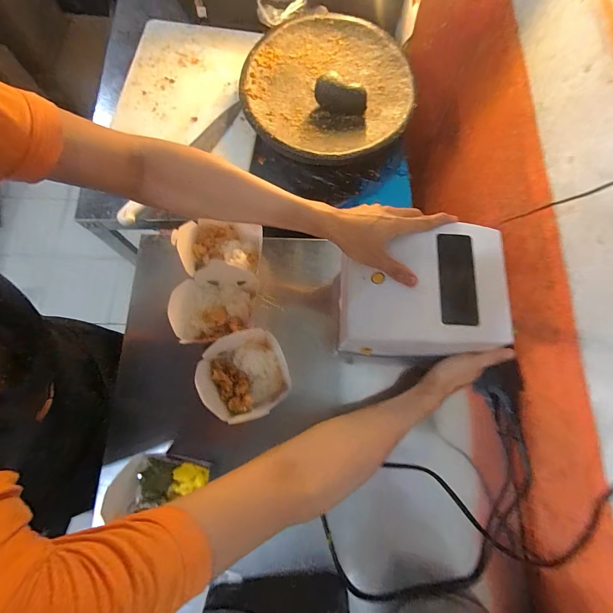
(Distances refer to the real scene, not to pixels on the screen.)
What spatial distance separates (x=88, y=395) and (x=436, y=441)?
2.328 feet

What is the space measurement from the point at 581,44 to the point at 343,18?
1.461 ft

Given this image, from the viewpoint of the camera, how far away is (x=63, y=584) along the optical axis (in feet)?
0.591

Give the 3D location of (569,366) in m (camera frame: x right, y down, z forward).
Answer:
(0.351, 0.080, 0.438)

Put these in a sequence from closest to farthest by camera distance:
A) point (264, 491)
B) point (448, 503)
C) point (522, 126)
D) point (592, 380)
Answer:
point (264, 491) → point (592, 380) → point (522, 126) → point (448, 503)

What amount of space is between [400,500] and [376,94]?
2.860 feet

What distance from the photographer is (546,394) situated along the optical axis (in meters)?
0.474

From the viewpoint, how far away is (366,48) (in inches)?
26.75

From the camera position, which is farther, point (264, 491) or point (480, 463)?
point (480, 463)

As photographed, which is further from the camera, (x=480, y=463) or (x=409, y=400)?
(x=480, y=463)

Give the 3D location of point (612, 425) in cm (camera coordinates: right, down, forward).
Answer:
(34.4, 13.3, 36.9)

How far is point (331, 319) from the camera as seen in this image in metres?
0.603

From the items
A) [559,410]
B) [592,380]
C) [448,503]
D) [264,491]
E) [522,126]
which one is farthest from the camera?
[448,503]

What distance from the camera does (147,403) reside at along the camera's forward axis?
22.52 inches

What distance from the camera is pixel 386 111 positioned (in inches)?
25.27

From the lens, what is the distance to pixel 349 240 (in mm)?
425

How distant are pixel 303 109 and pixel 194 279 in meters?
0.408

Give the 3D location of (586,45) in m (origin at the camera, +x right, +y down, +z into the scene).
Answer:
(0.371, -0.345, 0.434)

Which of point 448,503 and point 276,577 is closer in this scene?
point 276,577

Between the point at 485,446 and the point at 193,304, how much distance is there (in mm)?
757

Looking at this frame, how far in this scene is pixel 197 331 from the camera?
516 mm

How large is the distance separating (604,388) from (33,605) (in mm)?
536

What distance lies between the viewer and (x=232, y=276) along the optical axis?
0.529 metres
